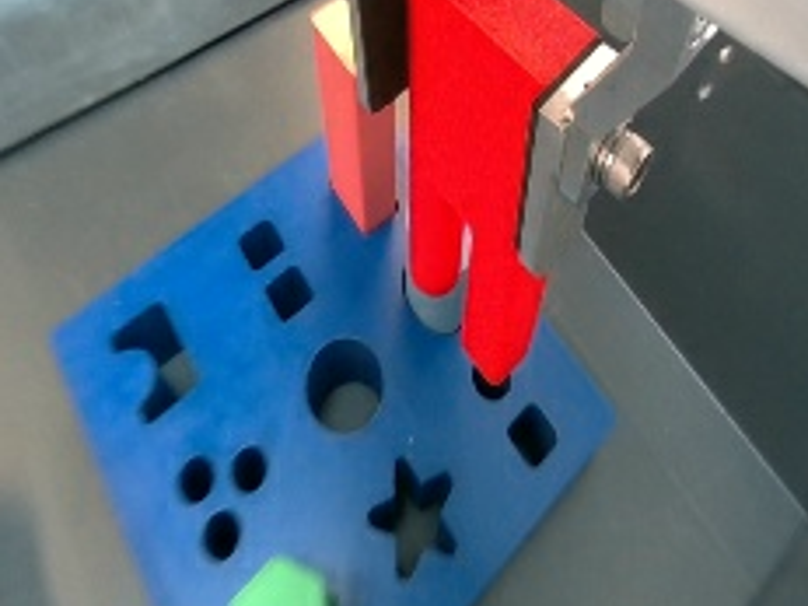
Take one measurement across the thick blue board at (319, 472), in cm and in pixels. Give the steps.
Actual size ~ 24.3 cm
Endpoints: (104, 296), (475, 600)
Size in pixels = sqrt((475 - 104)**2 + (600 - 296)**2) = 480 px
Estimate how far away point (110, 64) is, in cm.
43.2
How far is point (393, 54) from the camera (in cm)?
15.2
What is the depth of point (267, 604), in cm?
21.1
